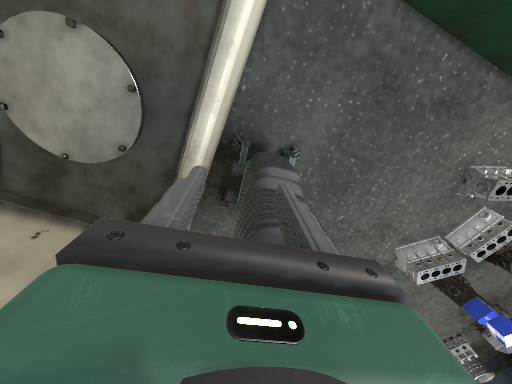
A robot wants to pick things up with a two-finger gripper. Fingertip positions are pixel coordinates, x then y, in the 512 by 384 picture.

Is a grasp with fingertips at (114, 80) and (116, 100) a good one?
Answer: No

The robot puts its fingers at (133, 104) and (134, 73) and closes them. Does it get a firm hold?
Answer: Yes

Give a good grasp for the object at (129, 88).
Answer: [[130, 78], [132, 98]]

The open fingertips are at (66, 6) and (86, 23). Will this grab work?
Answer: No

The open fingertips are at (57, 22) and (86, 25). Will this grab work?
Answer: Yes

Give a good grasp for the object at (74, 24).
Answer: [[62, 16], [82, 32]]

